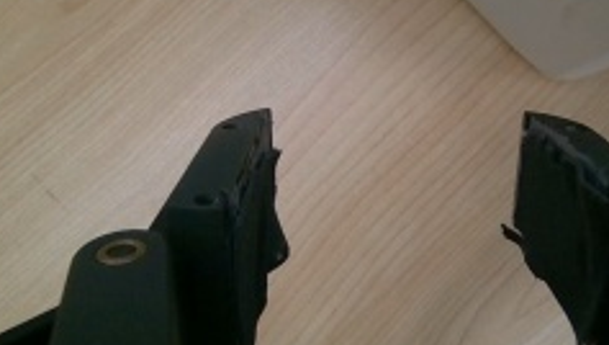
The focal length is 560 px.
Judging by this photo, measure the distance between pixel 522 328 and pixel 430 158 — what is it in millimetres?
78

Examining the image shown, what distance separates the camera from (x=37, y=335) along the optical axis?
0.230 ft

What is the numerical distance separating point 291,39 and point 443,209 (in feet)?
0.312

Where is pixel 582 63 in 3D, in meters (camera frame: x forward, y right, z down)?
(0.183, 0.095, -0.037)

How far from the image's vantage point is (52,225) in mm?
240

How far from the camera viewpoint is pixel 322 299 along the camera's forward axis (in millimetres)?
229

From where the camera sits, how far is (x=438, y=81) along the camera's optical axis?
0.750ft

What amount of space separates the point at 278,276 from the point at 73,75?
12.2 cm

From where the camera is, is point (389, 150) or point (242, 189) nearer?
point (242, 189)

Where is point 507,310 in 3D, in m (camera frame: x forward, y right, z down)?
(0.223, 0.083, 0.056)

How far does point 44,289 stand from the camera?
0.784ft

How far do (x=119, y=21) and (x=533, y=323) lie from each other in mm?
214

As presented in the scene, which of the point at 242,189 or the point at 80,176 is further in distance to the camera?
the point at 80,176

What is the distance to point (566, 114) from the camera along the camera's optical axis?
0.224 meters

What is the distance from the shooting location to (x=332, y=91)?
0.232 metres

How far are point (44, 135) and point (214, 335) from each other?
0.193 metres

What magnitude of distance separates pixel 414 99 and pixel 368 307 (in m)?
0.088

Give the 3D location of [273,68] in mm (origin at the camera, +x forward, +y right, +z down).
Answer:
(234, -13, -44)

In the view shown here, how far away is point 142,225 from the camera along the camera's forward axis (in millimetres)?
236

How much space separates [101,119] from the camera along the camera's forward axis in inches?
9.45

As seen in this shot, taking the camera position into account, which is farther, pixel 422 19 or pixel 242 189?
pixel 422 19
